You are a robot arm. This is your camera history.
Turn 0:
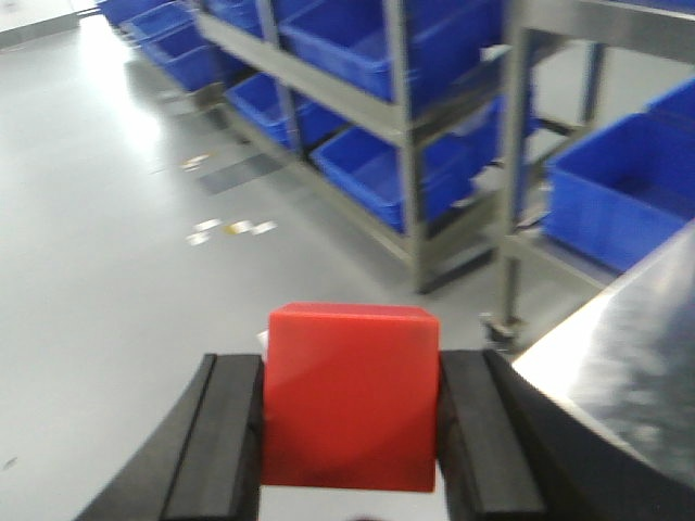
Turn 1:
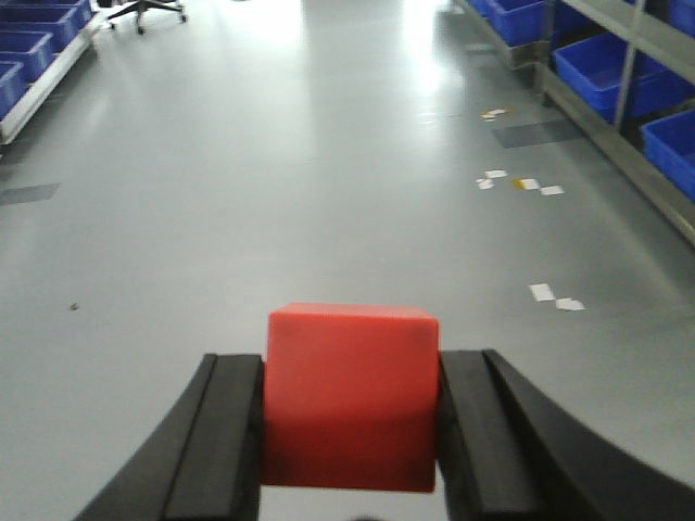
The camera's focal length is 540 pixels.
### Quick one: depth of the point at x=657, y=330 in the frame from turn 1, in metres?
The point at x=657, y=330 in the frame from turn 1 sits about 1.38 metres away.

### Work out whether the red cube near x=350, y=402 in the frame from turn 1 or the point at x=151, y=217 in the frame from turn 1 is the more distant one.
The point at x=151, y=217 in the frame from turn 1 is the more distant one.

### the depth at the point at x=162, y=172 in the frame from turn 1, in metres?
Estimated at 2.33 metres.

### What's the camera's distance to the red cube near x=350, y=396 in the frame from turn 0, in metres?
Looks like 0.10 metres.

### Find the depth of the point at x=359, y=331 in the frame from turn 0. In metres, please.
The camera is 0.10 metres from the point at x=359, y=331 in the frame from turn 0.

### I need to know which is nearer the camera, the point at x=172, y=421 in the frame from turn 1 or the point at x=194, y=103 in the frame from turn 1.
The point at x=172, y=421 in the frame from turn 1 sits closer.

